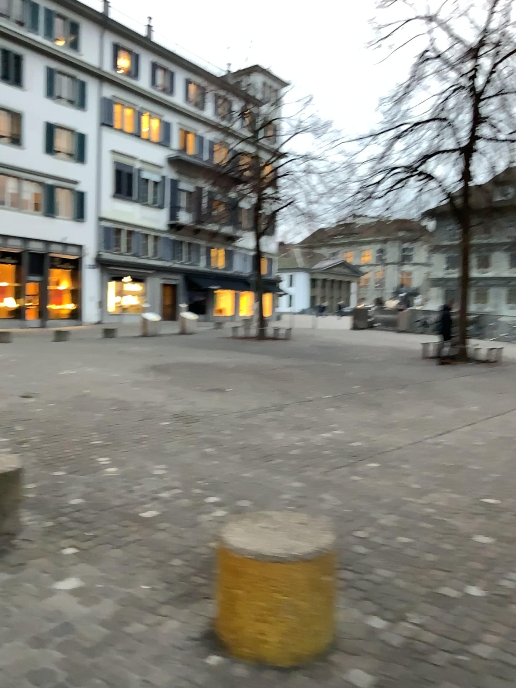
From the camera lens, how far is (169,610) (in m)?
2.52

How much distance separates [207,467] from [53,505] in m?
1.30

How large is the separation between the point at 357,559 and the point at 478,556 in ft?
2.23

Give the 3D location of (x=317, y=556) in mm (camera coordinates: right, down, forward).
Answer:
(222, 810, 2115)

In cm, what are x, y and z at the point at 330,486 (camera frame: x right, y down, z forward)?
(55, 112, 429)

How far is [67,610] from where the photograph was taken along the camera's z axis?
2.50 m

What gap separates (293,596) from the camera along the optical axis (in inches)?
80.8

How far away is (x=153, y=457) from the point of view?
4879 mm

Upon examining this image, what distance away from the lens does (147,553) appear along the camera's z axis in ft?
10.1

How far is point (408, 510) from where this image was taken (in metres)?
3.84

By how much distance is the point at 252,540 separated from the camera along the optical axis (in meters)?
2.30

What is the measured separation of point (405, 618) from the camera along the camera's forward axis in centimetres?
250

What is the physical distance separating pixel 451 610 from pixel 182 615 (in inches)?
47.2

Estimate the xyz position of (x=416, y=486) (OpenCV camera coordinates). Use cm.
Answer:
(121, 114, 435)

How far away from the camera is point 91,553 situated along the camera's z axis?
3047mm
